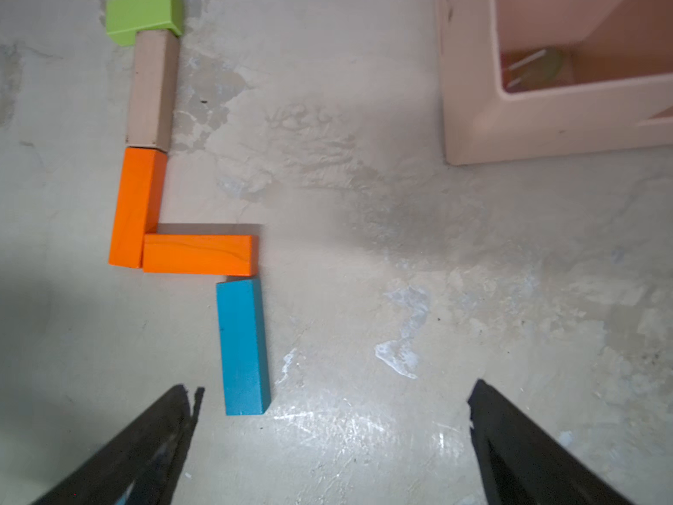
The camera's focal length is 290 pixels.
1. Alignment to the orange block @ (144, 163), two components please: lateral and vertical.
15.1 cm left and 3.9 cm up.
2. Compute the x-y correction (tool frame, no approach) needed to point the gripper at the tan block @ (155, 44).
14.6 cm left and 11.9 cm up, then it's aligned.
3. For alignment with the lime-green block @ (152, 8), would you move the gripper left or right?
I'm going with left.
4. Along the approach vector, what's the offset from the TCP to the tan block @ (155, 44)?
Roughly 21.7 cm.
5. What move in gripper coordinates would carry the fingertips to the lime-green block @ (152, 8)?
Measured from the fingertips in the end effector's frame, the lime-green block @ (152, 8) lies 14.9 cm left, 14.4 cm up and 23.1 cm forward.
